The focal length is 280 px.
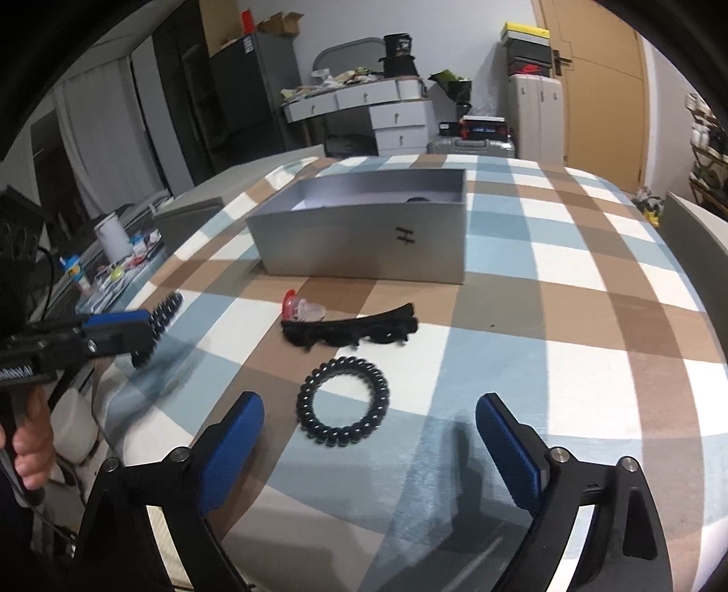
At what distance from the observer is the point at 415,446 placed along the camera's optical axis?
0.123 metres

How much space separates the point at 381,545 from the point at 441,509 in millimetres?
30

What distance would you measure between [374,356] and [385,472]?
0.233 feet

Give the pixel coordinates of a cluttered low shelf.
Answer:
[113, 269]

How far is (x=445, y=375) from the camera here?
0.149m

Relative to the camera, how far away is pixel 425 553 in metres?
0.084

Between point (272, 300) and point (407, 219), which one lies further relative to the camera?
point (272, 300)

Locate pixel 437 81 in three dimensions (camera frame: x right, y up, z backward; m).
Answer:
(0.428, 1.535, -1.322)

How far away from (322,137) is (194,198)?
1.739m

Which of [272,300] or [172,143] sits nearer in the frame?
[272,300]

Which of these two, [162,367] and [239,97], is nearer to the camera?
[162,367]

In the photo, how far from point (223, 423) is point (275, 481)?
56 mm

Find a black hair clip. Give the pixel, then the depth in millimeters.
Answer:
(350, 329), 172 millimeters

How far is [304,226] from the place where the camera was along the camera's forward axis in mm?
207

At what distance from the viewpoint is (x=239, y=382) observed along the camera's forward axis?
16.9 cm

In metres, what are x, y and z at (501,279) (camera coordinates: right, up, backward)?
(0.100, 0.028, -0.199)

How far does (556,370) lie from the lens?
0.440ft

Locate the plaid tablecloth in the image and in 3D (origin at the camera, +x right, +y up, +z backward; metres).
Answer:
(568, 318), at (0.135, -0.002, -0.158)

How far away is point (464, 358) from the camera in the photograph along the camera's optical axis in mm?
155

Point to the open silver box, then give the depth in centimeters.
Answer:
(364,246), 20.5 centimeters

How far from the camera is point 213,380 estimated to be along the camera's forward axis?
6.79 inches

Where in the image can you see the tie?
(166, 312)
